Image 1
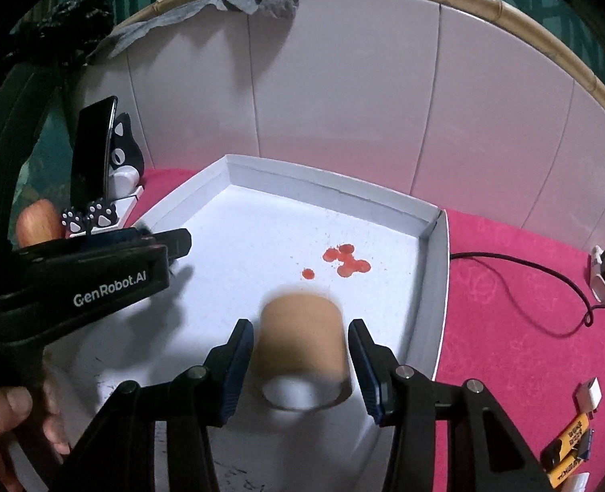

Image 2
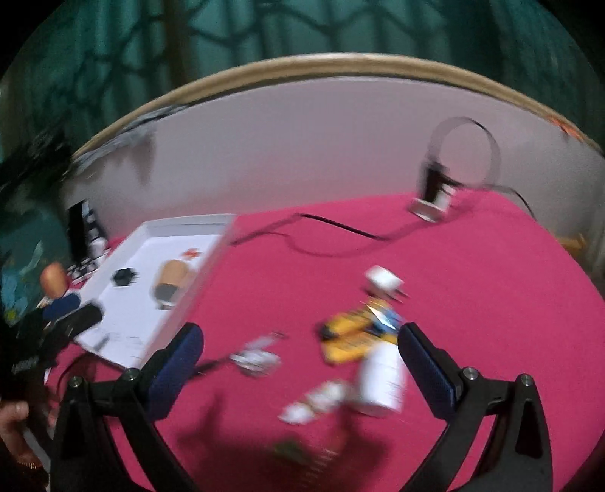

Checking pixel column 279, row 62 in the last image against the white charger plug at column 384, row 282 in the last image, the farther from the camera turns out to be pixel column 279, row 62 in the last image.
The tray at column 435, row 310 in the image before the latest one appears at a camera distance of 14.0 centimeters.
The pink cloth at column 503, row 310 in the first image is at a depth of 17.0 centimeters.
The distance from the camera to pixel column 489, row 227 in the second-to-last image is 25.3 centimeters.
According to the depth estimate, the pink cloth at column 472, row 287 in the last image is 24.3 centimeters from the camera.
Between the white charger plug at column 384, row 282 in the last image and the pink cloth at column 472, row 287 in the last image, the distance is 13.4 centimeters.
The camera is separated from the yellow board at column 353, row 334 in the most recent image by 22.1 centimeters.
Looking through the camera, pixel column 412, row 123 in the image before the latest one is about 22.5 centimeters away.
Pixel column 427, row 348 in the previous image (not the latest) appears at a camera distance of 12.3 centimeters.
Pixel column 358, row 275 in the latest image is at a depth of 29.9 centimeters.
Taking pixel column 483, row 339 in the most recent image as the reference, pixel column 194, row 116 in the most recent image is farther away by 16.2 centimeters.
